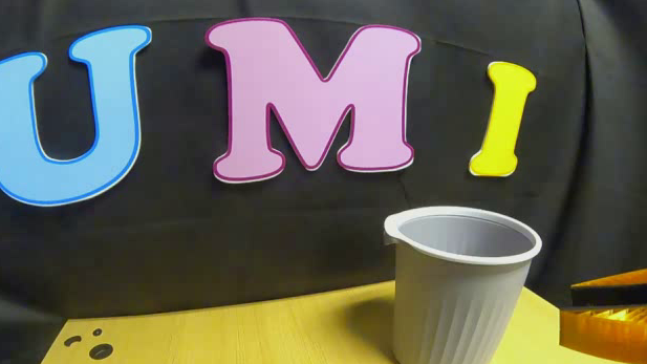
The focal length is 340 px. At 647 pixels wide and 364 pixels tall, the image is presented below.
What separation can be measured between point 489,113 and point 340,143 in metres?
0.35

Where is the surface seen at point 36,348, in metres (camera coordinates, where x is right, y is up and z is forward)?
(-0.632, -0.373, 0.440)

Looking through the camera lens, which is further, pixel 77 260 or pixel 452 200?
pixel 452 200

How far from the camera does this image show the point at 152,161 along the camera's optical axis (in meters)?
0.49

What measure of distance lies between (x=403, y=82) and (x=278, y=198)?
32.7 cm

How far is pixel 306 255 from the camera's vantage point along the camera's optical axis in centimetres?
61.1

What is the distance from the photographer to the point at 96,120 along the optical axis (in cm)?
43.5

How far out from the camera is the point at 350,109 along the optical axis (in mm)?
566

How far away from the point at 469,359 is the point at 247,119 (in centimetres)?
52.8

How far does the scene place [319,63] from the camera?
0.53m

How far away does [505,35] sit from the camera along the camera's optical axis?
0.62 metres

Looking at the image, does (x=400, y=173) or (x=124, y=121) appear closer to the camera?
(x=124, y=121)

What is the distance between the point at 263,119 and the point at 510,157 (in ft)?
1.82

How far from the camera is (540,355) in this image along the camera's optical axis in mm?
432

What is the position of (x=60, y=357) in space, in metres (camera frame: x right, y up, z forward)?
(-0.497, -0.343, 0.399)

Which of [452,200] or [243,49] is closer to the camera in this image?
[243,49]

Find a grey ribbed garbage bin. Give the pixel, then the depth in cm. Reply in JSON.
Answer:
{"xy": [458, 294], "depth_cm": 36.3}

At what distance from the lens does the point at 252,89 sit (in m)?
0.51
